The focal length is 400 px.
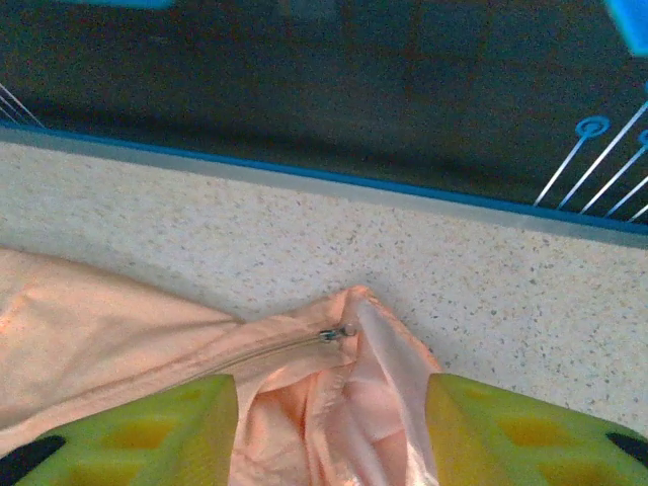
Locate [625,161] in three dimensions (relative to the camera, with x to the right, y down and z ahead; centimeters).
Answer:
(20.2, -5.8, 26.5)

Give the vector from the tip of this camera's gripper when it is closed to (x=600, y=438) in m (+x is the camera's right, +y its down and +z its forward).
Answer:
(0.042, -0.005, -0.032)

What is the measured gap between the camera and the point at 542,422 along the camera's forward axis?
0.229ft

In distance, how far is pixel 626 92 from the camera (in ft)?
0.722

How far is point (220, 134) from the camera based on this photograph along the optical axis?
0.362m

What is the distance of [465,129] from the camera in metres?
0.278

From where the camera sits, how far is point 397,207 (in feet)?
1.104

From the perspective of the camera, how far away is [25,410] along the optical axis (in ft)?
0.896

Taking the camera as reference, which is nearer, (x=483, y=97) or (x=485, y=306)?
(x=483, y=97)

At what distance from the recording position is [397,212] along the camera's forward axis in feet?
1.090

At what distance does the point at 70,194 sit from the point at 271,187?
195 millimetres

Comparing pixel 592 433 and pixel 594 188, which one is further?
pixel 594 188

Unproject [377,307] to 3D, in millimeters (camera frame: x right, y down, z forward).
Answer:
(36, 42, 279)

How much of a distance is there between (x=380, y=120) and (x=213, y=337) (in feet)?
0.657

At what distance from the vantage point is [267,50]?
0.855 feet

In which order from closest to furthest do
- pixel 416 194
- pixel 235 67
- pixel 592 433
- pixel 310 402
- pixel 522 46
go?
1. pixel 592 433
2. pixel 522 46
3. pixel 310 402
4. pixel 235 67
5. pixel 416 194

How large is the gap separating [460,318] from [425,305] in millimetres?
26

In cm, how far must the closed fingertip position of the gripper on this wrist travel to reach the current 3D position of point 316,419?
16.3

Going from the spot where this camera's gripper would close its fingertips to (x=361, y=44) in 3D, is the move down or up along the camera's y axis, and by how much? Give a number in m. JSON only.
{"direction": "up", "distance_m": 0.157}

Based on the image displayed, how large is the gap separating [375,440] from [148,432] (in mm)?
196

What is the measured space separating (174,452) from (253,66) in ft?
0.885

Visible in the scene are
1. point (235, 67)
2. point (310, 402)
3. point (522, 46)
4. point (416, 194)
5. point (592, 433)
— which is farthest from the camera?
point (416, 194)

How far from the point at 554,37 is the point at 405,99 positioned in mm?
92

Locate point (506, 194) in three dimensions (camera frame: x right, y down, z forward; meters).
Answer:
(0.151, -0.043, 0.329)

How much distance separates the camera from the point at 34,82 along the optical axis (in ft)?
1.190

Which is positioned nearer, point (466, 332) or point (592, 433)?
point (592, 433)

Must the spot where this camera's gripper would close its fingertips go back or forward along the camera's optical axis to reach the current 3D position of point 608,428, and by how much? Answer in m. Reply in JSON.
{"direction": "back", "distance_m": 0.029}
